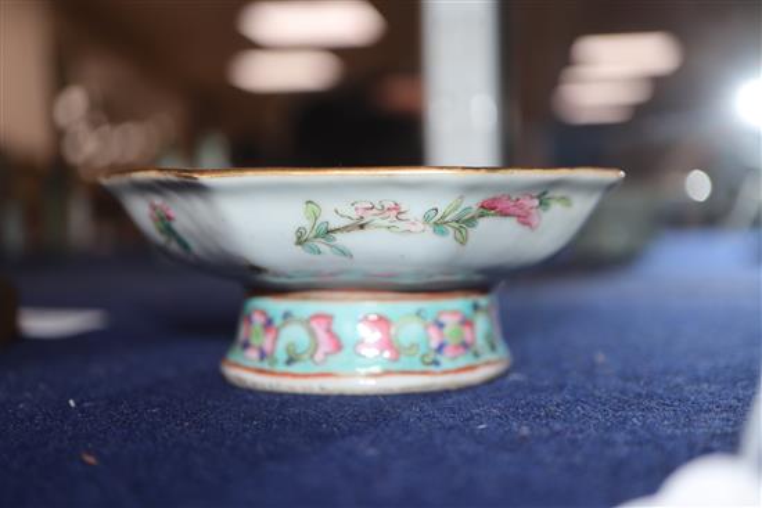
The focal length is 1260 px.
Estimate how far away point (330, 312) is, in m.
0.416
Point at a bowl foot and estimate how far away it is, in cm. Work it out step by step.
Location: (366, 341)
Opposite edges: (230, 349), (502, 341)
Apparent size = sqrt((502 - 230)^2 + (349 - 341)^2) = 272 px
Real size ≈ 9.0 cm
Distance from the camera = focal length * real size / apparent size = 1260 * 9.0 / 272 = 41.7 cm
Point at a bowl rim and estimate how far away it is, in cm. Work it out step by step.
Location: (356, 169)
Opposite edges: (103, 177), (622, 173)
Apparent size = sqrt((622 - 103)^2 + (177 - 173)^2) = 519 px
Real size ≈ 15.6 cm
Distance from the camera = focal length * real size / apparent size = 1260 * 15.6 / 519 = 37.9 cm
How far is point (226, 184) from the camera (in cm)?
37.7
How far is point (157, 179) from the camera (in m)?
0.389
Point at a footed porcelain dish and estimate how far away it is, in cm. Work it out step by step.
Location: (365, 263)
Opposite edges: (132, 218), (556, 251)
Apparent size = sqrt((556 - 132)^2 + (251 - 218)^2) = 425 px
Real size ≈ 13.7 cm
Distance from the camera = focal length * real size / apparent size = 1260 * 13.7 / 425 = 40.6 cm
